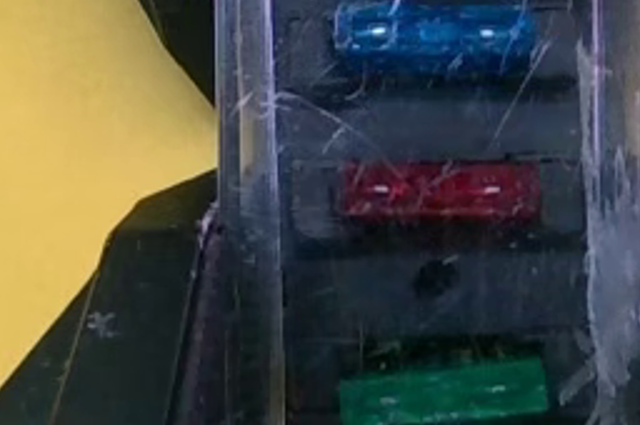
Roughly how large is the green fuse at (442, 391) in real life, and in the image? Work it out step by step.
Physical span ≈ 1.7 cm
Edges: (341, 403), (545, 380)
Span in pixels = √((545 - 341)² + (403 - 380)²) = 205 px
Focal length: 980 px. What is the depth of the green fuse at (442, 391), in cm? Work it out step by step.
Distance from the camera = focal length · physical span / span in pixels = 980 · 1.7 / 205 = 8.1 cm
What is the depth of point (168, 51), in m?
0.121
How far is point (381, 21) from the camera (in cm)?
8.7
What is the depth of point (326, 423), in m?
0.083
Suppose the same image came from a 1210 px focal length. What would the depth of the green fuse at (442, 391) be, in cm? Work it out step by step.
Distance from the camera = focal length · physical span / span in pixels = 1210 · 1.7 / 205 = 10.0 cm
